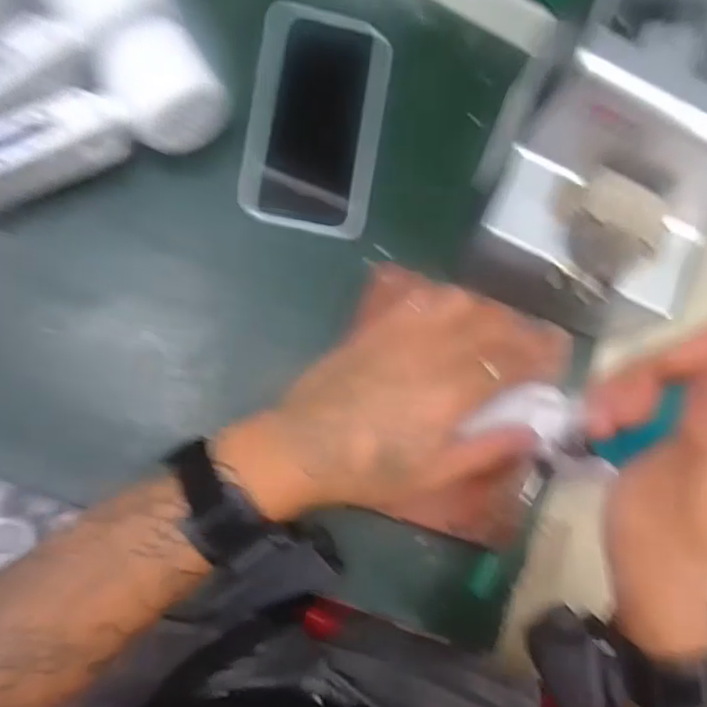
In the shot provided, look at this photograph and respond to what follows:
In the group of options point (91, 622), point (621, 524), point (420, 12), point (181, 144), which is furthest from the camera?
point (420, 12)

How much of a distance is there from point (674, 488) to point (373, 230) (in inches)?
10.34

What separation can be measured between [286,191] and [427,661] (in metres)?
0.403

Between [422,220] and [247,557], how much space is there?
0.255 meters

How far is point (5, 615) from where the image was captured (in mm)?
269

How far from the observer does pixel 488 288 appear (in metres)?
0.410

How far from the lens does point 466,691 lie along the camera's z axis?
49.5 cm

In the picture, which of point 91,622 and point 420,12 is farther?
point 420,12

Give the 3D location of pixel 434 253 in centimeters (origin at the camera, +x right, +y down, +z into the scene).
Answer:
(5.7, -6.7, 41.6)

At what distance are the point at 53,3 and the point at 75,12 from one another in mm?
11

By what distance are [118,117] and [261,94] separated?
0.092 meters

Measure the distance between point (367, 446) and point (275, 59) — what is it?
0.888 feet

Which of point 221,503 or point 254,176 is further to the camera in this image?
point 254,176

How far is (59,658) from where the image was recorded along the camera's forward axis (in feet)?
0.870

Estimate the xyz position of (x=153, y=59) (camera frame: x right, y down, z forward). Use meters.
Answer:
(-0.113, -0.165, 0.361)

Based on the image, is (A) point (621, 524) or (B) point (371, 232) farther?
(B) point (371, 232)

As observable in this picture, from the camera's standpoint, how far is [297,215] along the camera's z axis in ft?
1.281

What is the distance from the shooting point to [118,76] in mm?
361

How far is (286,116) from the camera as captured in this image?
40.0 cm

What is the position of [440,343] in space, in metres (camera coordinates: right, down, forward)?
(0.046, -0.004, 0.304)

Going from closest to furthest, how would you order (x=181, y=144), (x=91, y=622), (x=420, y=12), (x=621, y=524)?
1. (x=621, y=524)
2. (x=91, y=622)
3. (x=181, y=144)
4. (x=420, y=12)

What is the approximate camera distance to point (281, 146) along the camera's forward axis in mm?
397

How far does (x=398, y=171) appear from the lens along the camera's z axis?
41.9 centimetres
